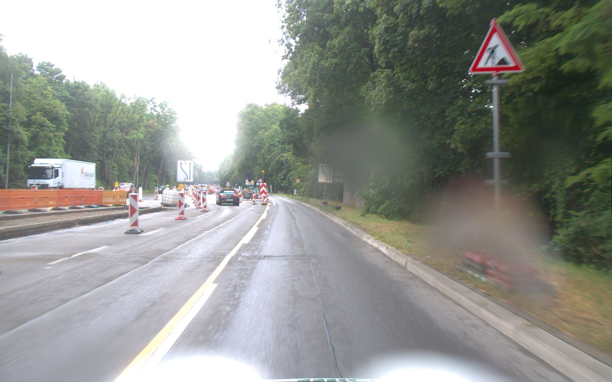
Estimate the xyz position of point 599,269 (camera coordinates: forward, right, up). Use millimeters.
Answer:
(9575, 5360, -1443)

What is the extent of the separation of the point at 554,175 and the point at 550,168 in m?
0.23

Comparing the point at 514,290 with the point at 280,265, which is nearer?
the point at 514,290

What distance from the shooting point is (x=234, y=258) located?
10.9 meters

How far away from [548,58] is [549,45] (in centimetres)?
73

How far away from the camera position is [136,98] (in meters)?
72.3

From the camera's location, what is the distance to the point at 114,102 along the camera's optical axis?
78.5 m

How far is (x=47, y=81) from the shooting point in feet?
203

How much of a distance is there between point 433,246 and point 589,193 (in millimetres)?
4579

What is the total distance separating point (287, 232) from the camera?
1785 centimetres

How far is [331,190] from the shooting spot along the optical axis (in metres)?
65.7

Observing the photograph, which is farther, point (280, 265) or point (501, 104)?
point (501, 104)

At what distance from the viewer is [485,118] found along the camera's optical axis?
590 inches

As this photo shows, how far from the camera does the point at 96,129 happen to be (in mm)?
69595

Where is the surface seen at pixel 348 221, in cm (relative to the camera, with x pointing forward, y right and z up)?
(2144, 158, -134)

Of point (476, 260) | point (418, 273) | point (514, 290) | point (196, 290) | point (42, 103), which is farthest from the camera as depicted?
point (42, 103)

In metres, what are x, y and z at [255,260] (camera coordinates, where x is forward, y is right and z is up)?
(10.97, -1.19, -1.48)

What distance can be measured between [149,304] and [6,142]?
4421 centimetres

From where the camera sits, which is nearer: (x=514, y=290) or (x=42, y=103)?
(x=514, y=290)

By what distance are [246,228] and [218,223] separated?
2.77 metres

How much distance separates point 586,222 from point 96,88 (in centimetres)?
6900

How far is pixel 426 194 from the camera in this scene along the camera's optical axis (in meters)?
27.4

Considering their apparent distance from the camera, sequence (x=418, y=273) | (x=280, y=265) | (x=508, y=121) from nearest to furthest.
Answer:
(x=418, y=273) < (x=280, y=265) < (x=508, y=121)
